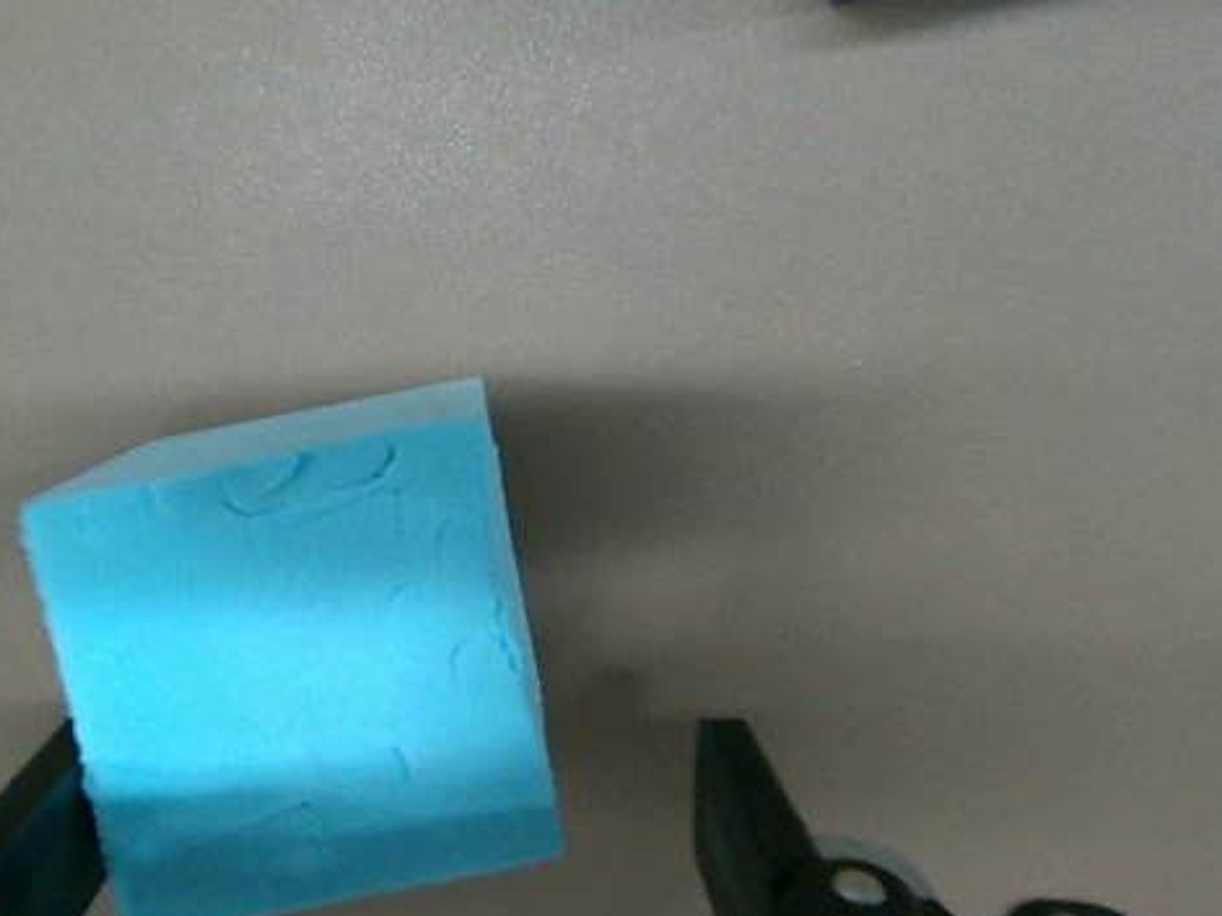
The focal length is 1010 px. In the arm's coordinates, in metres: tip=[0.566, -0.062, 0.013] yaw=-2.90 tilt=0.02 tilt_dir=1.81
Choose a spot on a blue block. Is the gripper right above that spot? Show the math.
Blue block: pixel (286, 611)
Spot straight below the gripper: (412, 744)
Offset right in the picture ≈ -0.012 m
Offset up in the picture ≈ 0.035 m
Picture right, in the arm's axes = (cos(yaw), sin(yaw)) = (cos(-2.90), sin(-2.90)) = (-0.971, -0.239)
Picture up, in the arm's axes = (-sin(yaw), cos(yaw)) = (0.239, -0.971)
Move = offset right × picture right + offset up × picture up = -0.012 × (-0.971, -0.239) + 0.035 × (0.239, -0.971) = (0.020, -0.031) m
Goal = tip + move = (0.566, -0.062) + (0.020, -0.031) = (0.586, -0.093) m
Distance to move = √(0.020² + (-0.031)²) = 0.037 m
Lined up (within 0.02 m)? 0.037 ≥ 0.02, so no
